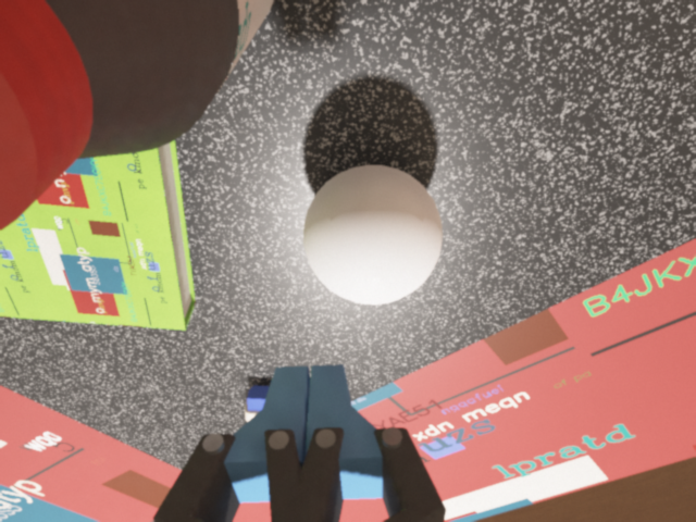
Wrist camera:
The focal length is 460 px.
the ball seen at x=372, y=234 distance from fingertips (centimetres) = 5.7
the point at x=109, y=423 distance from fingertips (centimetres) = 26.5
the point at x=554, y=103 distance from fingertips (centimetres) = 14.6
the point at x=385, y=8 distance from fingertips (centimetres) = 13.1
